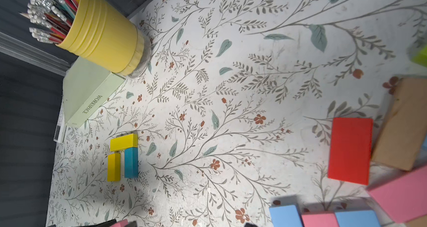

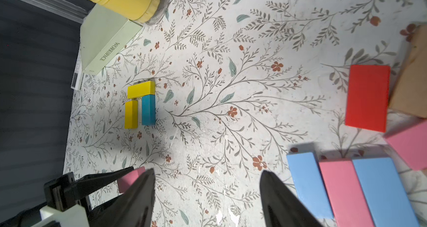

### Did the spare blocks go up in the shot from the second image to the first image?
No.

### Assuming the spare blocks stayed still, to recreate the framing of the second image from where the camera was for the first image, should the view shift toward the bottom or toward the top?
Toward the bottom.

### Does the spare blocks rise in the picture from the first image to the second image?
Yes.

